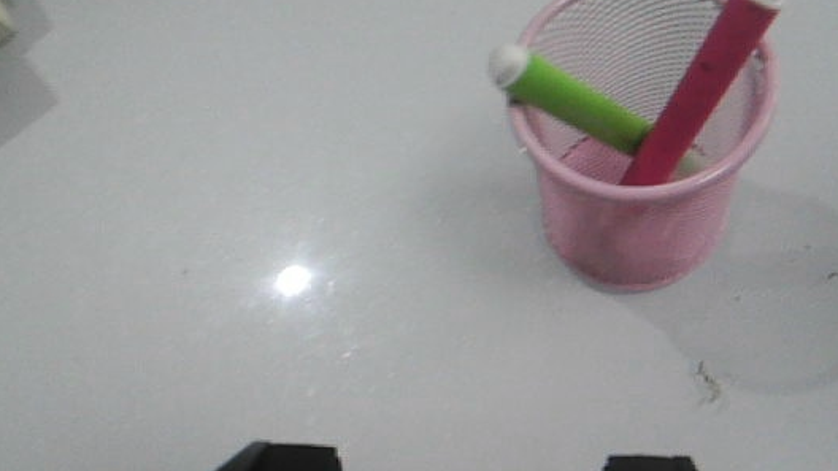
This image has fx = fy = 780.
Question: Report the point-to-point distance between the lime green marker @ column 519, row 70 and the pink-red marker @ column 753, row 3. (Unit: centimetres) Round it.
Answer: I get 7cm.

